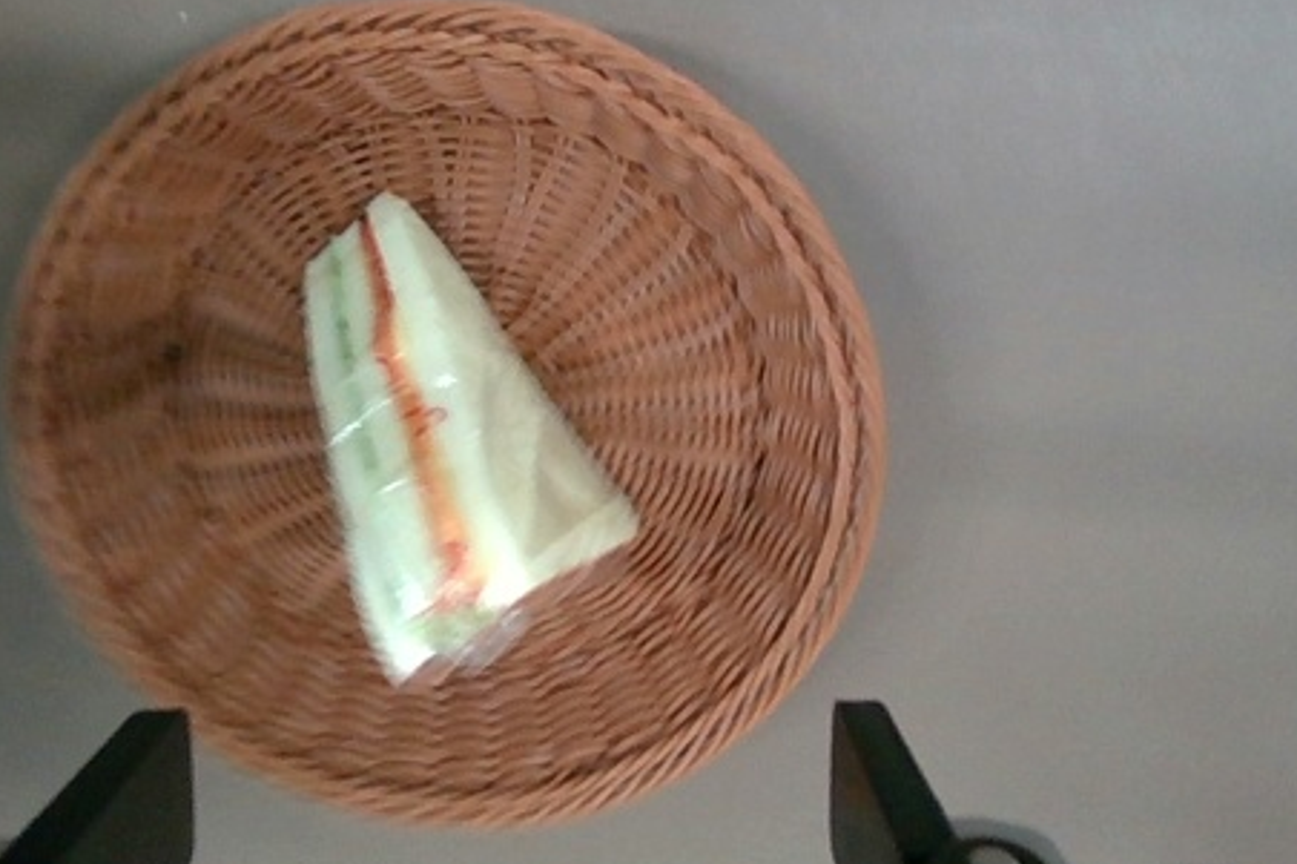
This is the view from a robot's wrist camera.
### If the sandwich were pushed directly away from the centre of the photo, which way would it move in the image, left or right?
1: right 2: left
2

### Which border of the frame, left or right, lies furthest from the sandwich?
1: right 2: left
1

